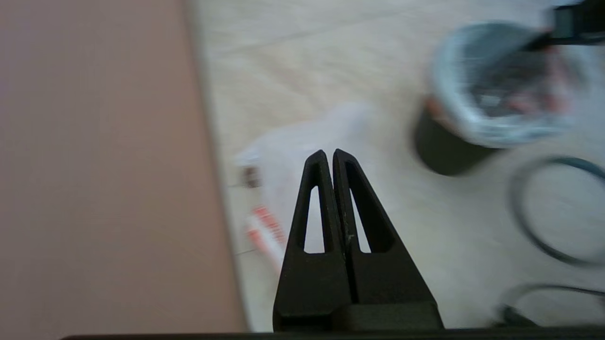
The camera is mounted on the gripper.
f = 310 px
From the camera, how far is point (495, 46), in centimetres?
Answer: 62.4 centimetres.
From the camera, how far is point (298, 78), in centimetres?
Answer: 92.2 centimetres.
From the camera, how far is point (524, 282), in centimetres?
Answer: 67.3 centimetres.
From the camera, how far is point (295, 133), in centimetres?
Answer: 67.9 centimetres.
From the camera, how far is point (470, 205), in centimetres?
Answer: 73.7 centimetres.
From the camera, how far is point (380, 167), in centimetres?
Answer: 79.1 centimetres.
